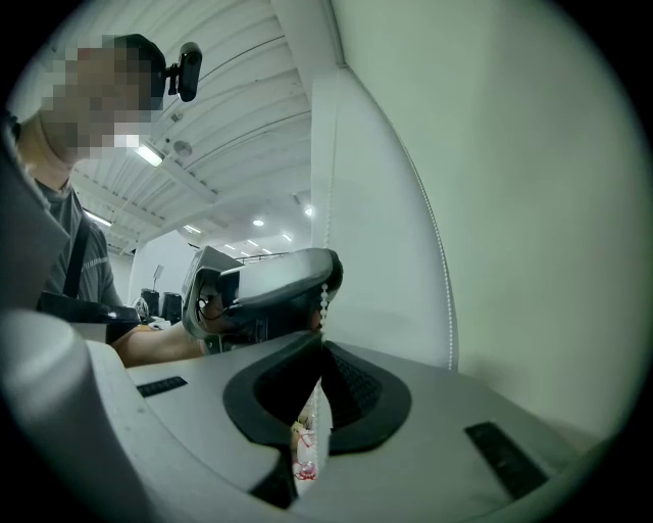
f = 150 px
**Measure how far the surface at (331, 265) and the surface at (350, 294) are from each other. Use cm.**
15.0 centimeters

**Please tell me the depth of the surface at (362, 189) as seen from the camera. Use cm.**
28.4 centimeters

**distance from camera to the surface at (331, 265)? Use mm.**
107 millimeters

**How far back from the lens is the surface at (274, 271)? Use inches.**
4.4 inches

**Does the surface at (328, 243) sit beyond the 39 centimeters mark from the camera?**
No

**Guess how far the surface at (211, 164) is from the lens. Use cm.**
138.6 centimeters

